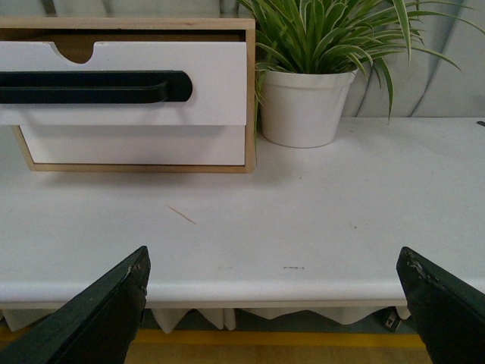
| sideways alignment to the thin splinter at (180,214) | 0.086 meters left |
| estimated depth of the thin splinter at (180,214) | 0.374 meters |
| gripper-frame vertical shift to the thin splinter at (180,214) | 0.148 meters down |
